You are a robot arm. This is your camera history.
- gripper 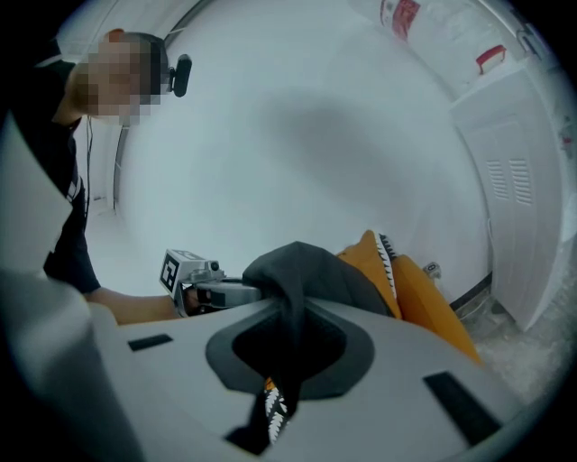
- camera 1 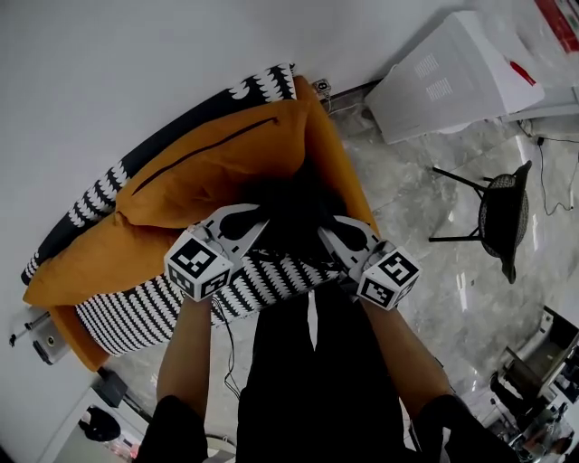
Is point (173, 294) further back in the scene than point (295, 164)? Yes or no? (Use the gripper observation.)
No.
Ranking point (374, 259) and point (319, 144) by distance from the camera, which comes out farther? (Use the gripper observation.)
point (319, 144)
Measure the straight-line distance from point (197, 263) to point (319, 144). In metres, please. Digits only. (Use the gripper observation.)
0.436
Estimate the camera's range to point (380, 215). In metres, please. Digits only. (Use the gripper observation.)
0.382
